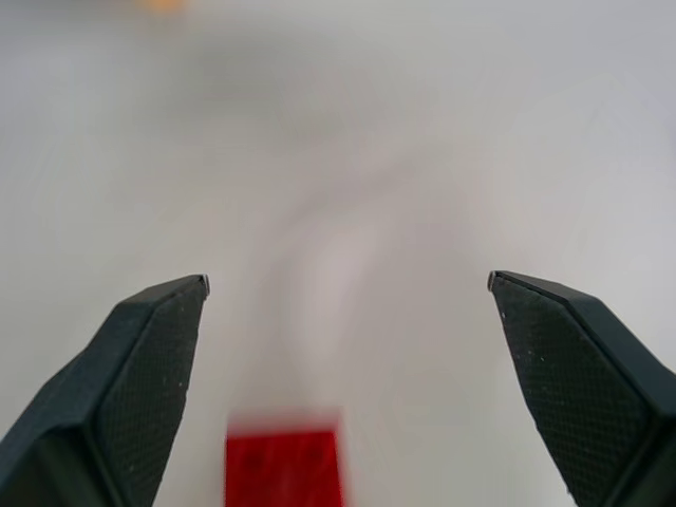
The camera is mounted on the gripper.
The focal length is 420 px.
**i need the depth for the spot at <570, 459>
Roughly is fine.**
Approximately 7cm.

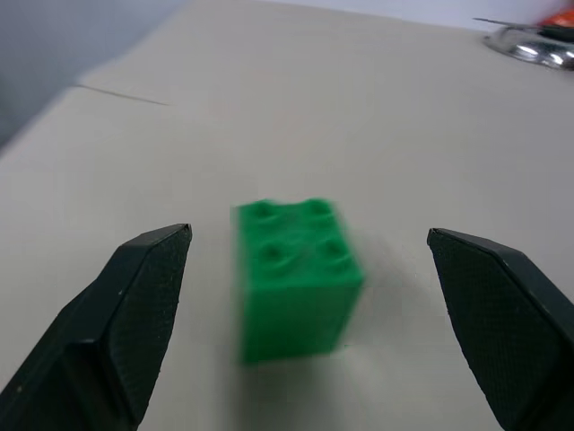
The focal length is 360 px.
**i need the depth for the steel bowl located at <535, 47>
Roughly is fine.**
Approximately 48cm.

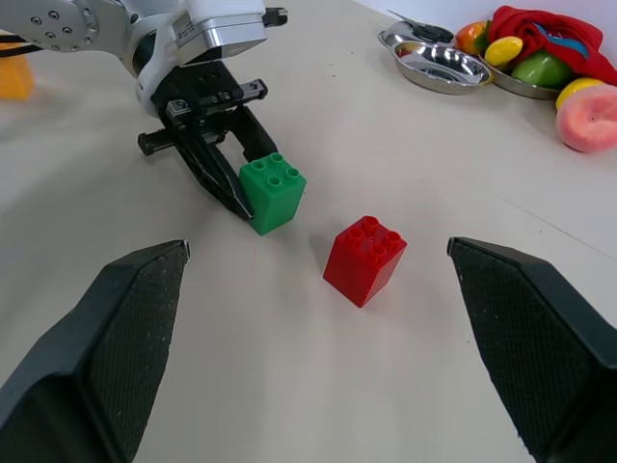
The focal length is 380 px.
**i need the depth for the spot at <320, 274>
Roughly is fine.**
Approximately 25cm.

